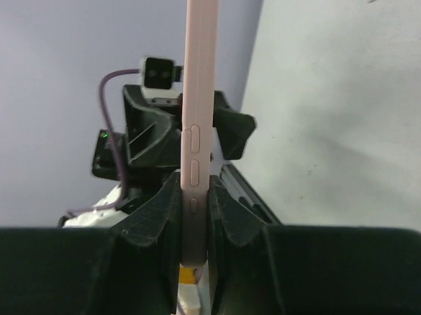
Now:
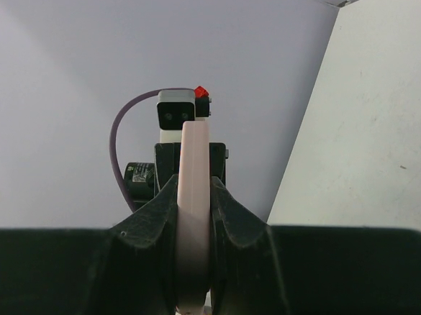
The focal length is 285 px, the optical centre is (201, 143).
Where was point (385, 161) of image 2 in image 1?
[350, 7]
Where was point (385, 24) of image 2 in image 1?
out of view
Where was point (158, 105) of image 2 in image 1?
moved
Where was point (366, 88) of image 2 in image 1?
out of view
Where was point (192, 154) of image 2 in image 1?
moved
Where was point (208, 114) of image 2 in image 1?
moved
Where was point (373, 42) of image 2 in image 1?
out of view
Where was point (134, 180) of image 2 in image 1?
moved
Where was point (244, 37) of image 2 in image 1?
out of view
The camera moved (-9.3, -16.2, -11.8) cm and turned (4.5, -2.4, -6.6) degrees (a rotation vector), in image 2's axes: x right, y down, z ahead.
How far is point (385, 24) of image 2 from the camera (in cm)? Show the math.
In image 1: out of view, so can't triangulate
Depth by eye ≈ 59.0 cm
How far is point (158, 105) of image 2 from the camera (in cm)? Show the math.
In image 1: it moved, so can't triangulate
Depth by eye ≈ 30.6 cm
